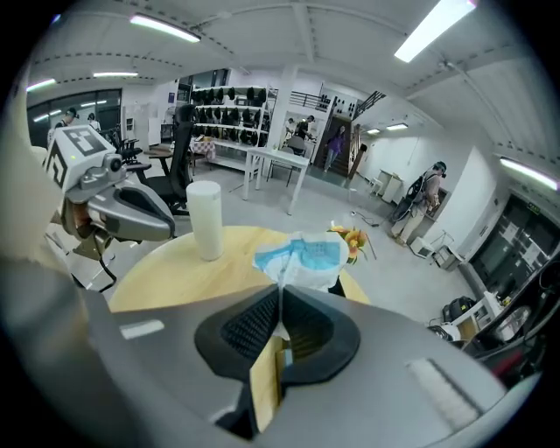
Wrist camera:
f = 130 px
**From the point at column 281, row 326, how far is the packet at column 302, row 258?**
~0.069 metres

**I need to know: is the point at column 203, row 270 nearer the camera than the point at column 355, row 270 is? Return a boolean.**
true

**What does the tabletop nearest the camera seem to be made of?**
Light-coloured wood

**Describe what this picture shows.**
A fisheye view from a gripper shows its dark ribbed fingers holding a crumpled white and light-blue item over a round table, in a bright workshop-like room with desks, shelves and several people in the background.

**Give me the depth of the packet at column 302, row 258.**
~0.118 metres

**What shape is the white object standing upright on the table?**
It is a tall cylinder.

